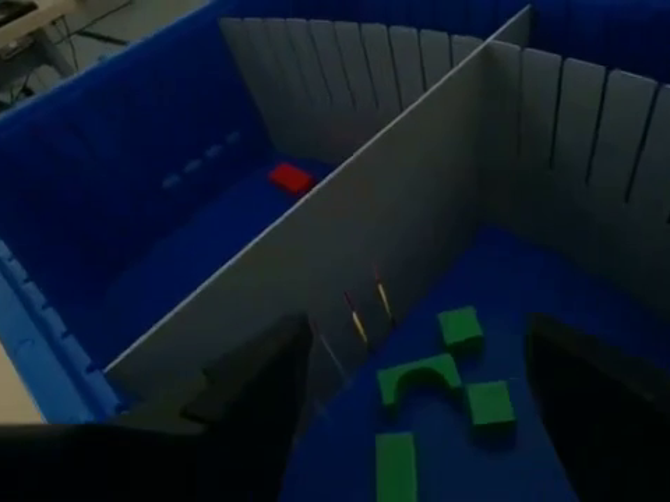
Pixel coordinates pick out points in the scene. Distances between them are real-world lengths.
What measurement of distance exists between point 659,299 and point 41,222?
0.558 metres

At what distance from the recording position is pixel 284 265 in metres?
0.271

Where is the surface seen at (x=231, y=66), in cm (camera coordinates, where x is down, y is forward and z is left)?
(-21.9, 55.0, 12.2)

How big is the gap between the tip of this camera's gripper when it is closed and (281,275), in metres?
0.172

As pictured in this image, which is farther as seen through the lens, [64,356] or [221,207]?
[221,207]

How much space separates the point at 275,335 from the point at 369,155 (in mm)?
207

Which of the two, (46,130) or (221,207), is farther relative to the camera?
(221,207)

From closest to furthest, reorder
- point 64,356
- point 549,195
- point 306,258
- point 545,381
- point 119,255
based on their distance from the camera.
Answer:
point 545,381 → point 64,356 → point 306,258 → point 549,195 → point 119,255

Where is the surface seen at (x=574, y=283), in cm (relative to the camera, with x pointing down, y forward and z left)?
(2.9, 38.0, -21.2)

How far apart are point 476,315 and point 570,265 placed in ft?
0.322

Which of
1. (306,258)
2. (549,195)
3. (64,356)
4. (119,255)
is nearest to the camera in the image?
(64,356)

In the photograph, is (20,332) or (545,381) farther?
(20,332)

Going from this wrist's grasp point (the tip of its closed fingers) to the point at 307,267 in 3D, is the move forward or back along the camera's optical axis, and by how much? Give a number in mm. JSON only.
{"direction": "forward", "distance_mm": 178}

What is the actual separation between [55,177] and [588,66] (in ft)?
1.521

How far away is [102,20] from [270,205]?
447.2 centimetres

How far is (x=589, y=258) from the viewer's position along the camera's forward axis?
1.209 feet

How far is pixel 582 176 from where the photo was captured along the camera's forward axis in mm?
320

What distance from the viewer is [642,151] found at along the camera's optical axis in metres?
0.267

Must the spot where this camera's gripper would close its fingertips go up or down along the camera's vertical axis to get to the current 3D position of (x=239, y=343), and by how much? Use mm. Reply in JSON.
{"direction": "down", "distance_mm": 34}

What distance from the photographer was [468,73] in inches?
12.48

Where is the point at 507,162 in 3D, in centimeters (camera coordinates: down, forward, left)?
(-7.6, 37.2, -14.7)

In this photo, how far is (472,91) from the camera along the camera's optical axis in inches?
12.96

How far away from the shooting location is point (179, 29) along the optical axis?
497 millimetres

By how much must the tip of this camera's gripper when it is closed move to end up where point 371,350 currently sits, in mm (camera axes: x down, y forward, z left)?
(66, 280, -12)

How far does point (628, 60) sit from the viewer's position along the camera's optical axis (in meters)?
0.309

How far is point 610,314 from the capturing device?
1.157 feet

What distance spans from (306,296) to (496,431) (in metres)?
0.169
